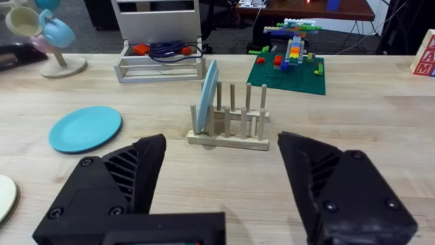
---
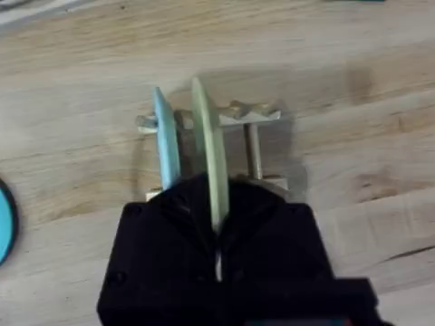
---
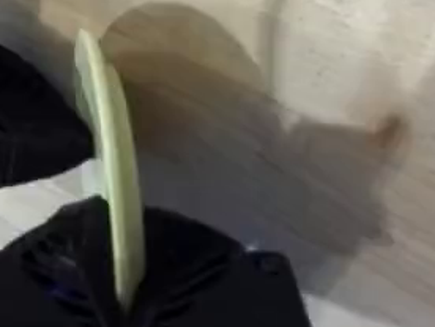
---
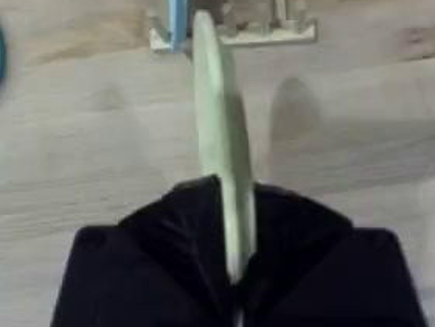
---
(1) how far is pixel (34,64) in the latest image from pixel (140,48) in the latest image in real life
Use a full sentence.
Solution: The Euclidean distance from pixel (140,48) in the latest image to pixel (34,64) in the latest image measures 0.087 metres.
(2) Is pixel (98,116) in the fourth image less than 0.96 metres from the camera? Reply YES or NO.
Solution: YES
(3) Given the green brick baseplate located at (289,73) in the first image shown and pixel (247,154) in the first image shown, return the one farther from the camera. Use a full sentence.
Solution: Seen from the camera, of the green brick baseplate located at (289,73) in the first image shown and pixel (247,154) in the first image shown the further one is the green brick baseplate located at (289,73) in the first image shown.
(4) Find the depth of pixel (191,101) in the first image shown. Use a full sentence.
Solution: The estimated depth of pixel (191,101) in the first image shown from the camera is 0.486 metres.
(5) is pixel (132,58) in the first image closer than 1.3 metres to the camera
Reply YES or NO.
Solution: YES
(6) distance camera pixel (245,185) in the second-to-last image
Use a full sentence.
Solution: Along the camera's viewing axis, pixel (245,185) in the second-to-last image is 0.219 metres out.
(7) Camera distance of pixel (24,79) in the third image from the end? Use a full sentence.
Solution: The depth at pixel (24,79) in the third image from the end is 0.298 metres.
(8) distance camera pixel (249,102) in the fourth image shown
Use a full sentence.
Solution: The camera is separated from pixel (249,102) in the fourth image shown by 0.443 metres.
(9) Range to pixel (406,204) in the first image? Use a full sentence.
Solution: From where the picture was taken, pixel (406,204) in the first image is about 0.310 metres away.
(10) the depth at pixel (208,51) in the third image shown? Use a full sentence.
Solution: The depth at pixel (208,51) in the third image shown is 0.202 metres.
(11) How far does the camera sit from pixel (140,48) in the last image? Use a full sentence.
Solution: Pixel (140,48) in the last image lies at roughly 0.453 metres from the camera.
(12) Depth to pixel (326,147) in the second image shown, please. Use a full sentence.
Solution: The camera's distance to pixel (326,147) in the second image shown comes out to 0.311 metres.
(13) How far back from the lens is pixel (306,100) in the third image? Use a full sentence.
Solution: Along the camera's viewing axis, pixel (306,100) in the third image is 0.193 metres out.
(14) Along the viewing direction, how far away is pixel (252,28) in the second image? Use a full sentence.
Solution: Pixel (252,28) in the second image sits 0.303 metres from the camera.
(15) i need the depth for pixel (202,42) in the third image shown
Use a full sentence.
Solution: The depth at pixel (202,42) in the third image shown is 0.202 metres.
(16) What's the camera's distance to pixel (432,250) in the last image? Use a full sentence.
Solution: The camera sees pixel (432,250) in the last image at a depth of 0.426 metres.
